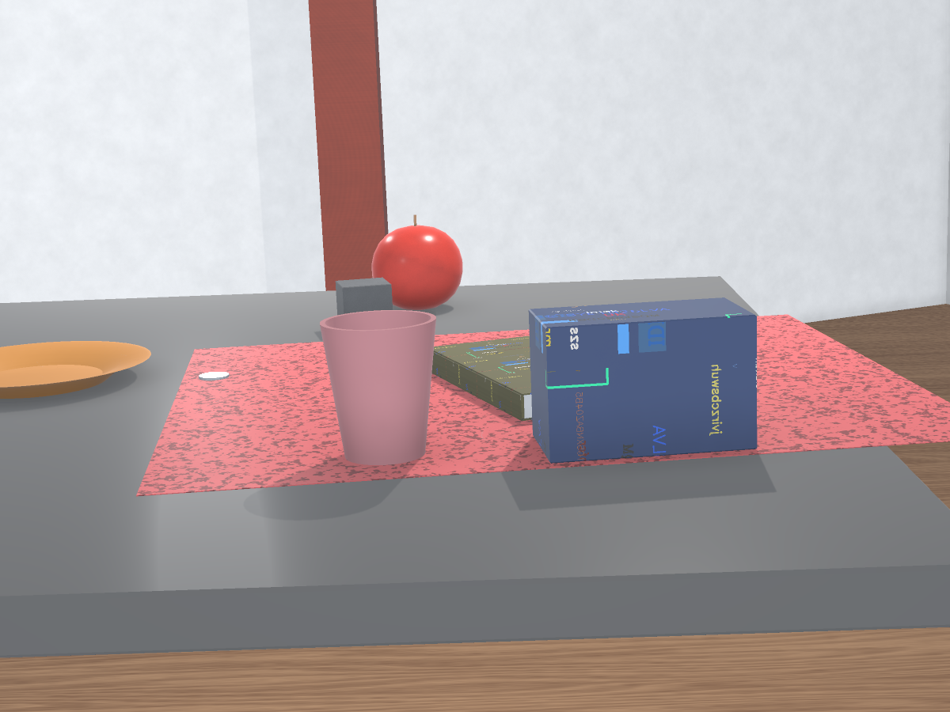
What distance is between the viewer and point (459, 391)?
3.461 feet

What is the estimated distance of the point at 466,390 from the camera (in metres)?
1.05

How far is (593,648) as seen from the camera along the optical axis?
2.17m

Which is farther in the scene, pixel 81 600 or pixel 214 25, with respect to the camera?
pixel 214 25

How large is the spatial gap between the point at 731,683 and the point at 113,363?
115.6cm

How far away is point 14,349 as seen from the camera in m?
1.21

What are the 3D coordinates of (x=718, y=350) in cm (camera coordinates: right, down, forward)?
(13.8, -0.3, 86.2)

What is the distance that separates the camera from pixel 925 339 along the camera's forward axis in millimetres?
4250

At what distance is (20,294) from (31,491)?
2852mm

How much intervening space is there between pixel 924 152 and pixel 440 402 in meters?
3.95

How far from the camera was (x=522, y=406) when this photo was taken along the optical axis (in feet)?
3.16

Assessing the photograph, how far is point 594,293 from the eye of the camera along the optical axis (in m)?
1.45

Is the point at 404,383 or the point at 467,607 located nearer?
the point at 467,607

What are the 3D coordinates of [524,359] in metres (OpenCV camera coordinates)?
(0.035, 0.002, 1.068)

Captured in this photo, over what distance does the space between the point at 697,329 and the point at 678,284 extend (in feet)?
2.08

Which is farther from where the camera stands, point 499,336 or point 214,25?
point 214,25

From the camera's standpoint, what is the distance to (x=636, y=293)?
144.4 cm
